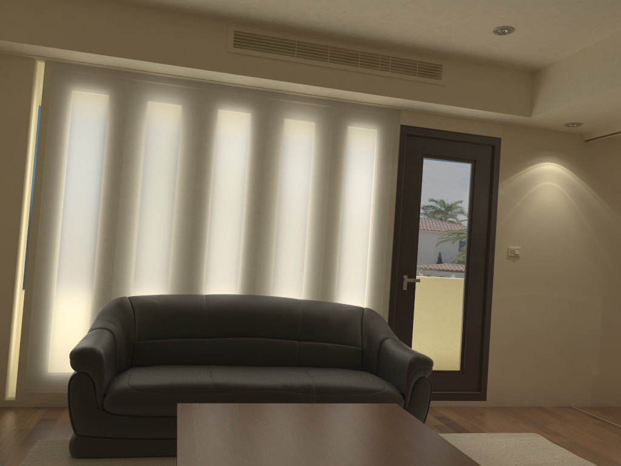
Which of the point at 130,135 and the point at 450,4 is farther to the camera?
the point at 130,135

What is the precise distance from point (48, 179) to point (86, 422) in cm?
188

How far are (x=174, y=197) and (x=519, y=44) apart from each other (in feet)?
9.63

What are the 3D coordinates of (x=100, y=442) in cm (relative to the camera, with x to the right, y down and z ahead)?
(-122, 122, 313)

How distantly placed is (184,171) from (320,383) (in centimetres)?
198

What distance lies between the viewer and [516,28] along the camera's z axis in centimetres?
388

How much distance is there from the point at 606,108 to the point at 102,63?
3.96 m

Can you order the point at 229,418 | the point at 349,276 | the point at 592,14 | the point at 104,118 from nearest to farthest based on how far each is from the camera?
the point at 229,418, the point at 592,14, the point at 104,118, the point at 349,276

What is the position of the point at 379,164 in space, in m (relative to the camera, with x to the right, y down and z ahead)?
(0.60, -0.59, 4.67)

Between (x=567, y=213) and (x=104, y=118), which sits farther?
(x=567, y=213)

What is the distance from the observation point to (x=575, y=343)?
16.8 ft

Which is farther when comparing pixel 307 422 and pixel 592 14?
pixel 592 14

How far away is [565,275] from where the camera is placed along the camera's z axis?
5123 millimetres

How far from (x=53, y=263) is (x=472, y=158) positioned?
12.0ft

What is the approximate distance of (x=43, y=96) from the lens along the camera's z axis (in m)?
4.05

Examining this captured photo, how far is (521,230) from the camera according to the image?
502 cm

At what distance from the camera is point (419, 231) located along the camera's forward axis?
4832mm

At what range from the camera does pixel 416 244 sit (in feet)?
15.8

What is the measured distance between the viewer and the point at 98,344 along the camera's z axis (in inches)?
129

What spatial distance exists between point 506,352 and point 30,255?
412 centimetres

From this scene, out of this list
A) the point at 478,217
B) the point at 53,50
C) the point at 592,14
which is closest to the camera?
the point at 592,14

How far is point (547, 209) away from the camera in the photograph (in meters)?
5.09

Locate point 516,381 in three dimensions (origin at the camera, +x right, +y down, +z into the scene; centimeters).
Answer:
(191, 137, 498)
